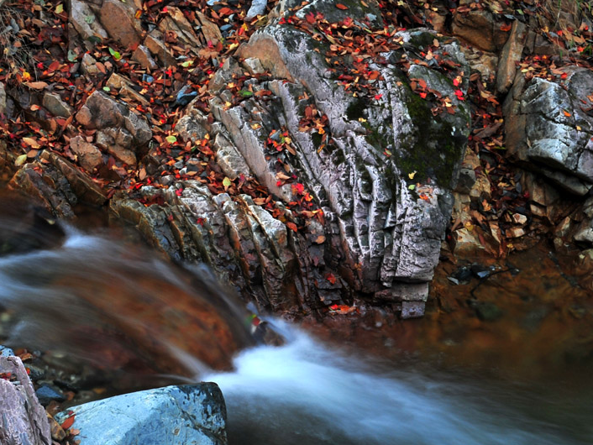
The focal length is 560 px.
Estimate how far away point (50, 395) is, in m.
4.699
